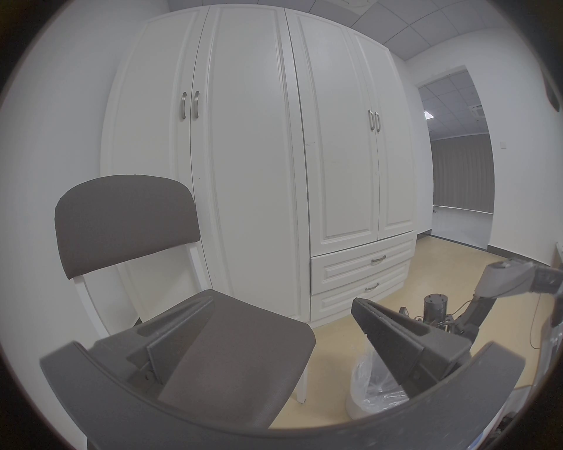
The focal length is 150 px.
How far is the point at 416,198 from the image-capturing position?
0.755 m

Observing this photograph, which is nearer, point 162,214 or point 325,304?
point 162,214

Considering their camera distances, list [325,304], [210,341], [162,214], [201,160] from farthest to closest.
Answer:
[325,304]
[201,160]
[162,214]
[210,341]

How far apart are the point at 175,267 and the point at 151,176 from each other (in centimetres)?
32.1

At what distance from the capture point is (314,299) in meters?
0.659

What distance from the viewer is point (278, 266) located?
0.583 m

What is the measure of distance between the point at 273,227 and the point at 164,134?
0.509m

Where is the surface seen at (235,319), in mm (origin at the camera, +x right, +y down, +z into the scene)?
(-108, 219, 310)

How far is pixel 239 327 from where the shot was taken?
28.7cm

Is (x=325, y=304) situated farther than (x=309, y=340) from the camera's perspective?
Yes

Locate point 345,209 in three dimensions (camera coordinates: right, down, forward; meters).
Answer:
(0.275, -0.067, 0.621)

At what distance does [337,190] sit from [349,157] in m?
0.158

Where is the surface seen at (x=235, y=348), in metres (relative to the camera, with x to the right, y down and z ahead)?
(-0.086, 0.232, 0.231)

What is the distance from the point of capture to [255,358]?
0.210 m

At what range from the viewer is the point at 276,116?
18.72 inches

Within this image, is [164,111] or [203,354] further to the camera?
[164,111]

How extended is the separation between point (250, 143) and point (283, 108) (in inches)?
7.42

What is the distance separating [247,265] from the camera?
0.549 meters

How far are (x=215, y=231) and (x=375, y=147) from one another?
2.594 ft

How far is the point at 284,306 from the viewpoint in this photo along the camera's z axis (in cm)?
62.7

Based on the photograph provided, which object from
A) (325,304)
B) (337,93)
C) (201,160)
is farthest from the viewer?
(325,304)

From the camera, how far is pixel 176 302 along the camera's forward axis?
0.491m

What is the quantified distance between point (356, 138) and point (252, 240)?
621mm
